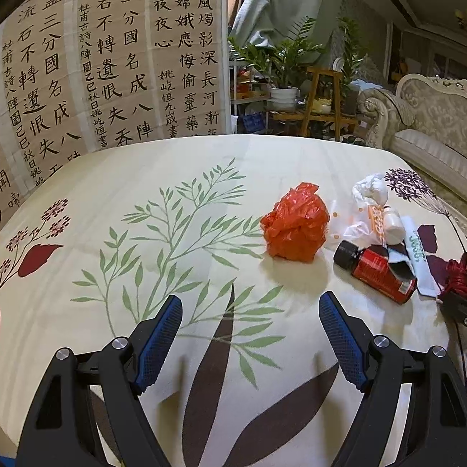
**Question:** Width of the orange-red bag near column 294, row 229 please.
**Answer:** ~4.5 cm

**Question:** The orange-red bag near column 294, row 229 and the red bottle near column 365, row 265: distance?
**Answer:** ~6.2 cm

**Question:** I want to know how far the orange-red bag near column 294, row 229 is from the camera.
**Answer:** ~15.2 cm

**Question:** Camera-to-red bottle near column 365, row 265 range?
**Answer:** ~14.9 cm

